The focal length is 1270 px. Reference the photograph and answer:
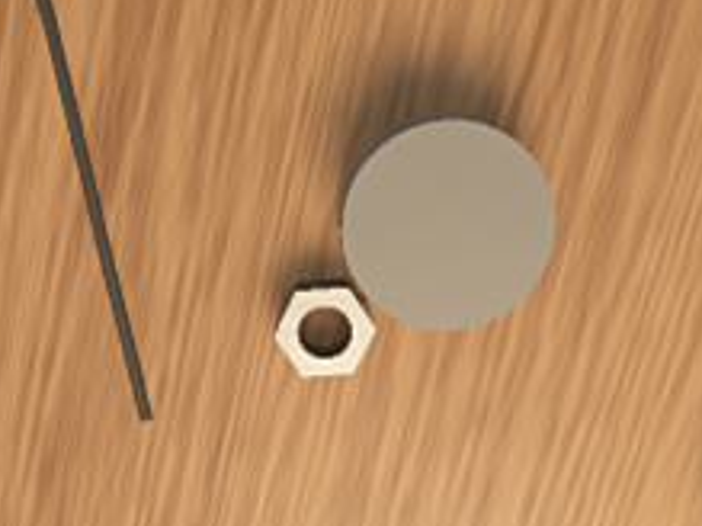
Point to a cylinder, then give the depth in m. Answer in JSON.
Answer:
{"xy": [447, 222], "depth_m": 0.357}

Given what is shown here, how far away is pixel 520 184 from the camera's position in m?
0.356

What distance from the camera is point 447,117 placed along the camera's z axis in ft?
1.181

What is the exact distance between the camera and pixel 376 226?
1.168 feet

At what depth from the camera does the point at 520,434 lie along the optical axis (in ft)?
1.299

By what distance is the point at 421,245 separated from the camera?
35.8 cm

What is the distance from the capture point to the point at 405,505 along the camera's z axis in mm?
399

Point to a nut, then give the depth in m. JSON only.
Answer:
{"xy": [334, 354], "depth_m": 0.376}

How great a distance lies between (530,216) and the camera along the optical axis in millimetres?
358

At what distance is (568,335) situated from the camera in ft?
1.279
